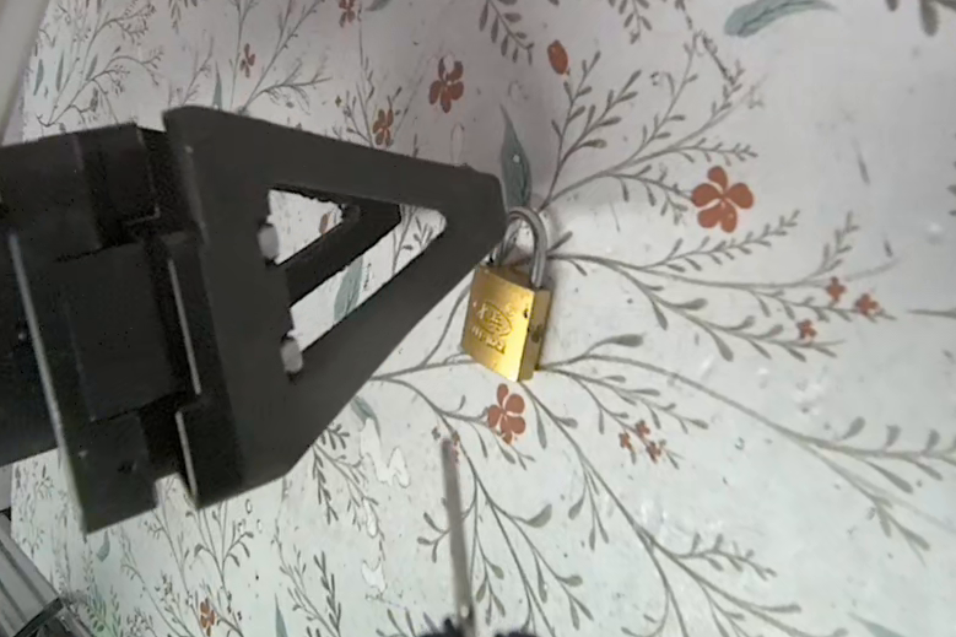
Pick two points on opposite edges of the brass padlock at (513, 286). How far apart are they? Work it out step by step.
Real size ≈ 4.3 cm
Opposite edges: (496, 371), (529, 209)
Apparent size = sqrt((529 - 496)^2 + (371 - 209)^2) = 165 px
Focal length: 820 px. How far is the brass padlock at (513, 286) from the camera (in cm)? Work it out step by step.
Depth = focal length * real size / apparent size = 820 * 4.3 / 165 = 21.4 cm
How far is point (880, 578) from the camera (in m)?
0.155
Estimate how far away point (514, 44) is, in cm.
23.5
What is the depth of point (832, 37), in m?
0.166
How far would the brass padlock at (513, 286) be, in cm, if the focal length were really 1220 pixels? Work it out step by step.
Depth = focal length * real size / apparent size = 1220 * 4.3 / 165 = 31.8 cm
